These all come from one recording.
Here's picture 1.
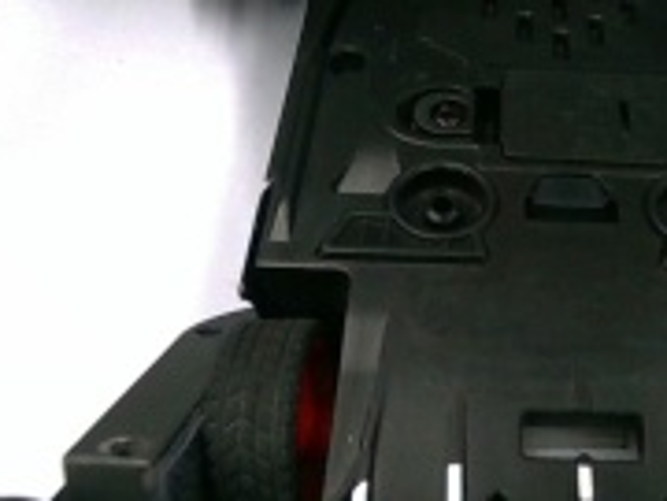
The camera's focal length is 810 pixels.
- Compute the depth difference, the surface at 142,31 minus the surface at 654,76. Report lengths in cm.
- Looks like 7.5 cm.
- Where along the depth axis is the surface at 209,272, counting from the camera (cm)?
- Looks like 12.9 cm.
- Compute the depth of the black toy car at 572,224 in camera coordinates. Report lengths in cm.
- Around 7.3 cm.
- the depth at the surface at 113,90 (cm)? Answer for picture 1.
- I'd estimate 15.1 cm.
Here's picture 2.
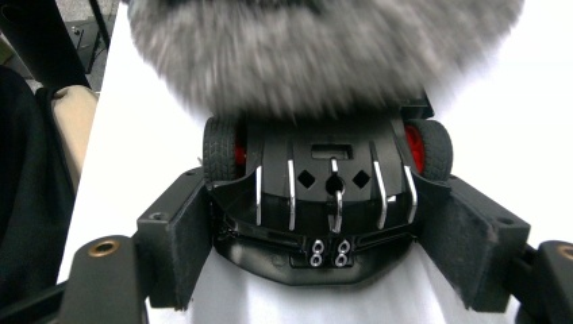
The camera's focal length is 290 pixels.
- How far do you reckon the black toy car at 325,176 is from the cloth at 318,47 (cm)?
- Around 3.0 cm.
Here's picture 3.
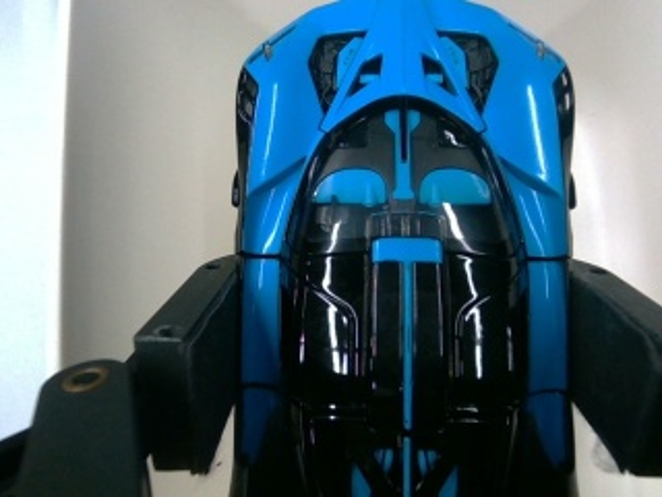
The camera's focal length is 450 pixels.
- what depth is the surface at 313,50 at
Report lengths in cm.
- The camera is 8.3 cm from the surface at 313,50.
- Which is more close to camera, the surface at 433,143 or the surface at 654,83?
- That would be the surface at 433,143.
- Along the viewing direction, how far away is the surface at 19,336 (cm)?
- I'd say 24.8 cm.
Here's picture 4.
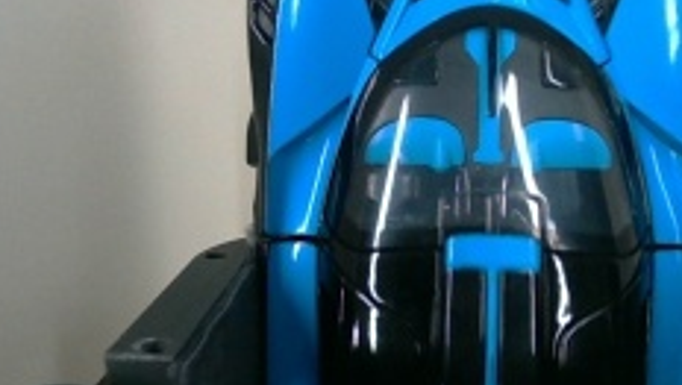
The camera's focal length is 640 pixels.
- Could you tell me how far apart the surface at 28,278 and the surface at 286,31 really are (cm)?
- It's about 17.7 cm.
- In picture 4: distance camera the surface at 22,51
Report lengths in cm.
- Roughly 23.0 cm from the viewpoint.
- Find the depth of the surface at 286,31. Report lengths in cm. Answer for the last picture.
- 8.2 cm or so.
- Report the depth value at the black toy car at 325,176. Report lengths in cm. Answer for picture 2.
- I'd estimate 6.9 cm.
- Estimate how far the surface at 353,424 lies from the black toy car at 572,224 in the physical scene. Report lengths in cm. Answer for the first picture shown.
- Roughly 2.8 cm in a straight line.
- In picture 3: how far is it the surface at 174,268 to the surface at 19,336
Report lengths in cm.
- 9.5 cm or so.
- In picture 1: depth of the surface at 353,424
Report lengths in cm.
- Roughly 6.4 cm from the viewpoint.
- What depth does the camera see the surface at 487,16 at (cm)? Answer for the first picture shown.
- It's about 9.2 cm away.
